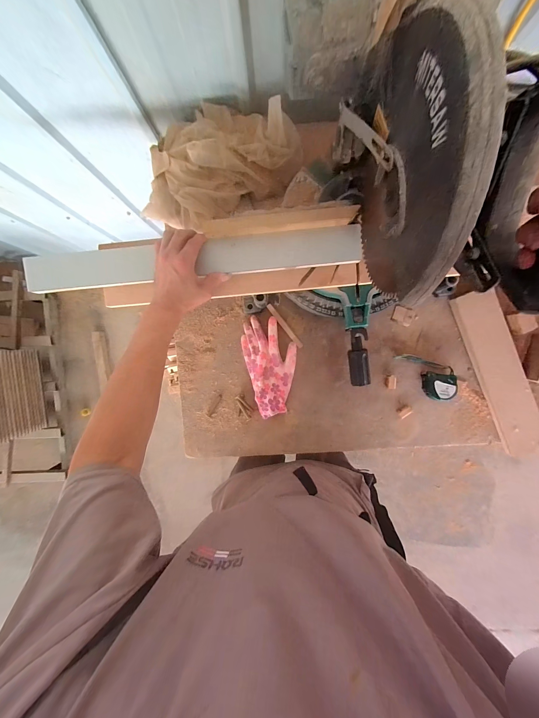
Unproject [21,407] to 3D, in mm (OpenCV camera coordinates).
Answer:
(-1192, 231, 1201)

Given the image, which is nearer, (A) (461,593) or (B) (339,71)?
(B) (339,71)

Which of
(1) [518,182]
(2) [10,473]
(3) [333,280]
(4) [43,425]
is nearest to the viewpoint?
(1) [518,182]

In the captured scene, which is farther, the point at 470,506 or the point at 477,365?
the point at 470,506

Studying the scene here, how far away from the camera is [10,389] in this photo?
1.152m

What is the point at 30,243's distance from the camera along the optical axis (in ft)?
3.850

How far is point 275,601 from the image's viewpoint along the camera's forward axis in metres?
0.211

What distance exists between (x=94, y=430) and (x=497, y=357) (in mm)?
757

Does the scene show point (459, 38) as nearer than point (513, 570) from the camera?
Yes

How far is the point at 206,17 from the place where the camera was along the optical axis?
387 mm

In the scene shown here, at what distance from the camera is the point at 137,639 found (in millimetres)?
196

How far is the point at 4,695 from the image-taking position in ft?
0.531

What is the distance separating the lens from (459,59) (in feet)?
0.579

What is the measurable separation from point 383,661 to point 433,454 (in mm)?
1583

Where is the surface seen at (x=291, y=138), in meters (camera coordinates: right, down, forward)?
(0.041, -0.417, 0.474)

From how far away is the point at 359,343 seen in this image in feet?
1.660

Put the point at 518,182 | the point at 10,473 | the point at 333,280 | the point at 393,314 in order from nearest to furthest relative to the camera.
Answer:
1. the point at 518,182
2. the point at 333,280
3. the point at 393,314
4. the point at 10,473

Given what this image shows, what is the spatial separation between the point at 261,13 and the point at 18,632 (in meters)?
0.787

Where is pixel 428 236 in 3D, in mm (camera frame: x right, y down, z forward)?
(146, -113, 229)

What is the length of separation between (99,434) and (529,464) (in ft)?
6.908

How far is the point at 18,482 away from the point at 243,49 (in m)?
2.230

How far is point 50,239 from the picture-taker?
1.121 meters

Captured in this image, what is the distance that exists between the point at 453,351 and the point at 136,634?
665mm
